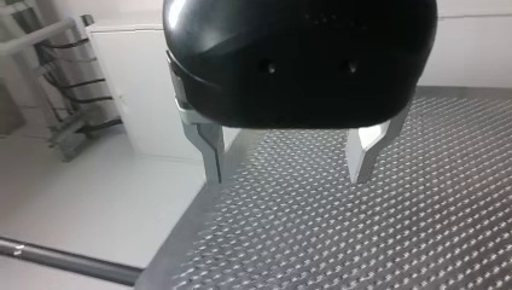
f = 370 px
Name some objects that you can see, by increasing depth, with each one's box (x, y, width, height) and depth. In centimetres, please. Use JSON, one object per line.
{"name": "black metal bar", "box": [0, 237, 142, 49], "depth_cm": 56.0}
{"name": "white cabinet", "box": [420, 16, 92, 72], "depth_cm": 117.9}
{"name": "white cabinet", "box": [88, 13, 114, 149], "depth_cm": 163.1}
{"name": "white metal frame", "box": [0, 18, 75, 38], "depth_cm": 172.1}

